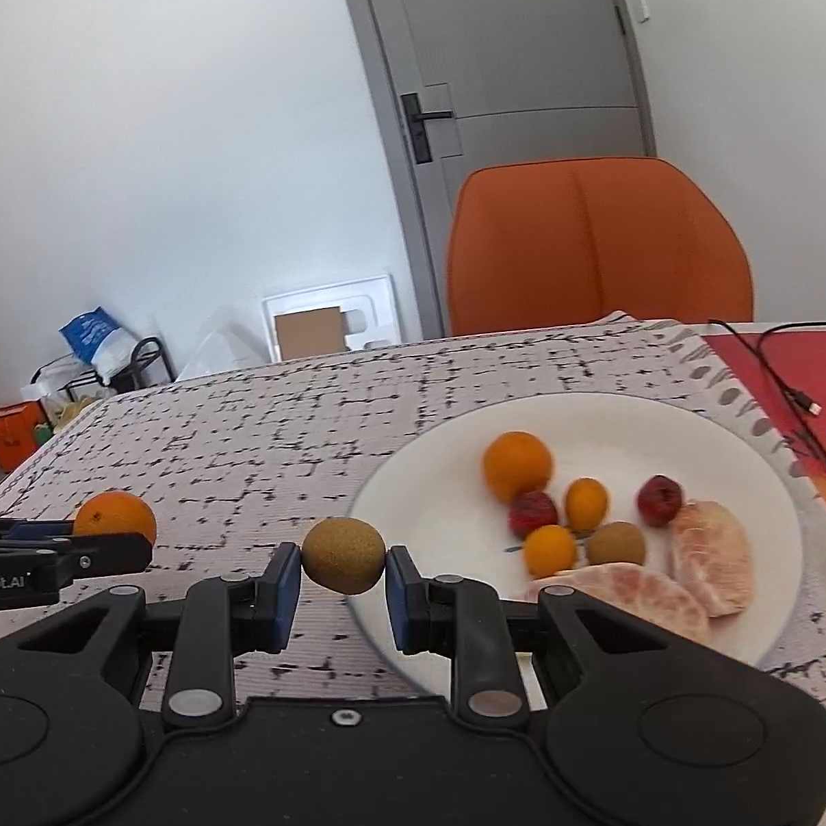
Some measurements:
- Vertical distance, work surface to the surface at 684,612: 2.2 cm.
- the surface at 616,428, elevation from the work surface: 2.6 cm.
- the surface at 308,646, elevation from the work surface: 0.0 cm.
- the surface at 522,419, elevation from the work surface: 3.0 cm.
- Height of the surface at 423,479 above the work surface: 2.4 cm.
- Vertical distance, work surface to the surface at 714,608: 2.1 cm.
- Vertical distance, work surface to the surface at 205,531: 0.0 cm.
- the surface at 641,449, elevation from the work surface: 2.0 cm.
